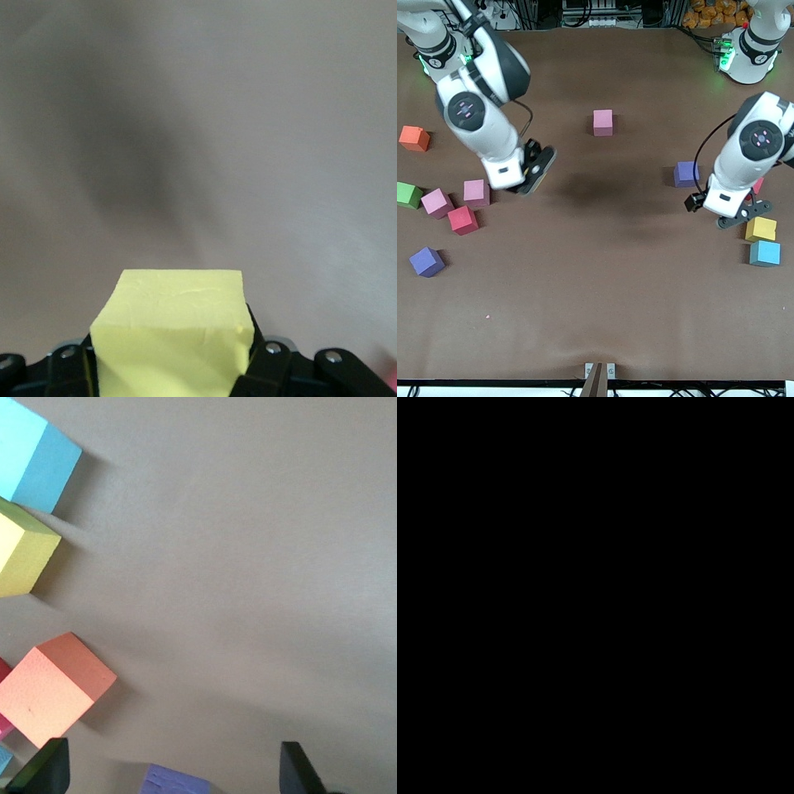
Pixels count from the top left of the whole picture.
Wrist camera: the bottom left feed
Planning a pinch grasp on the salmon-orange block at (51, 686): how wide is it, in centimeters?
8.2
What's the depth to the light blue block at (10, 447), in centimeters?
23.9
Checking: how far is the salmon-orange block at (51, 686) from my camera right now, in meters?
0.265
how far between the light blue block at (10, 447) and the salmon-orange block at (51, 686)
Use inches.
6.6
